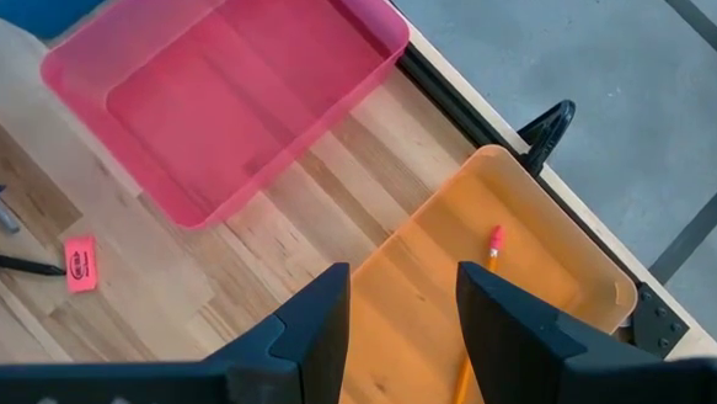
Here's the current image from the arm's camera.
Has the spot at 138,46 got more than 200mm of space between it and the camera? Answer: Yes.
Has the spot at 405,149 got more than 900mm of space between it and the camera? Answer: No.
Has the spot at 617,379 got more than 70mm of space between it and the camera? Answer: No.
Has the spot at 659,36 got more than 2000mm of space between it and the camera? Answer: No.
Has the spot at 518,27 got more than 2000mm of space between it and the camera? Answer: No.
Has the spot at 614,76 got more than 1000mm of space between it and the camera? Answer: Yes.
